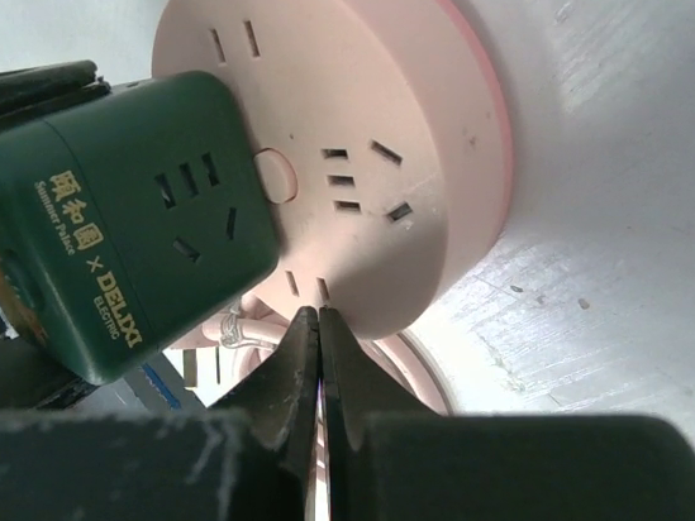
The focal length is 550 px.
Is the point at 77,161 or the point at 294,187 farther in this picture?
the point at 294,187

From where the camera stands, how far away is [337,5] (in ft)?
0.316

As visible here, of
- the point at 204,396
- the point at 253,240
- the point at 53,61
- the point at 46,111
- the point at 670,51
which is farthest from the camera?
the point at 204,396

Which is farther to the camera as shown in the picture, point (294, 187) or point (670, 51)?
point (294, 187)

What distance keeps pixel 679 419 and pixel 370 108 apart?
9.9cm

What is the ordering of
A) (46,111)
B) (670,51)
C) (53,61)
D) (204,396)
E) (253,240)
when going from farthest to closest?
(204,396) > (53,61) > (253,240) > (46,111) > (670,51)

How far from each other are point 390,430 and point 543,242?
4.09 inches

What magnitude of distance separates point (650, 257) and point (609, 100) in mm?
34

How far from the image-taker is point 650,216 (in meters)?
0.109

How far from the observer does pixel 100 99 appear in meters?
0.115

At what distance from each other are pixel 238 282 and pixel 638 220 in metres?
0.089

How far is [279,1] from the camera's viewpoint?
0.340 ft

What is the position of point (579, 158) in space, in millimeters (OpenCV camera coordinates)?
(47, -21, 112)

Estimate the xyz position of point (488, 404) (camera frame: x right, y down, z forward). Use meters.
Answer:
(0.043, 0.044, 0.168)

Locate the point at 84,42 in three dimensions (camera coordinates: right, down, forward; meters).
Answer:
(-0.110, -0.091, 0.221)

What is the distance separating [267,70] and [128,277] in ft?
0.174

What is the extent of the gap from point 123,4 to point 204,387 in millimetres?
221

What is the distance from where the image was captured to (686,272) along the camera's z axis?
0.361ft

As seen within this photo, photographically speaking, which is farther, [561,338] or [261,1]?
[561,338]

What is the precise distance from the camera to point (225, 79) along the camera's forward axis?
4.97 inches

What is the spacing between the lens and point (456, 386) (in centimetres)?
17.3

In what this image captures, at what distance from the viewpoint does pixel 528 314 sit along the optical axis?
14.1cm

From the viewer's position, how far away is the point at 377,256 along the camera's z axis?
122 millimetres
